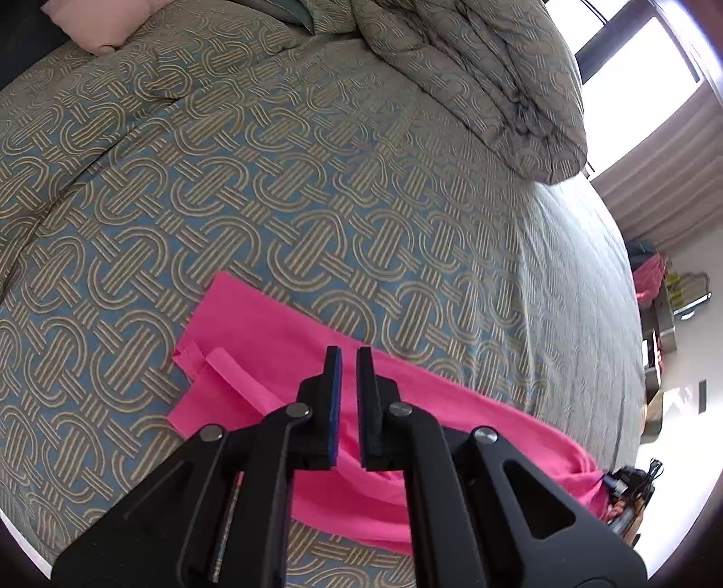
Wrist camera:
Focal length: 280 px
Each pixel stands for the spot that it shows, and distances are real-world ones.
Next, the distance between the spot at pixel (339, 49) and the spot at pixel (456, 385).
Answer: 61.5 cm.
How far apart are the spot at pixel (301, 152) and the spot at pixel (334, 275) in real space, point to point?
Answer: 15.4 cm.
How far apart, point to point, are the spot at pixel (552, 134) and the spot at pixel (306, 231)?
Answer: 56.7 cm.
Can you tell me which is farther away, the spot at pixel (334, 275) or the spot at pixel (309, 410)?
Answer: The spot at pixel (334, 275).
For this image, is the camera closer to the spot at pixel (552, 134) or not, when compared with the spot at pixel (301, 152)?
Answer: No.
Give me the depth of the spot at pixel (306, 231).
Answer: 25.4 cm.
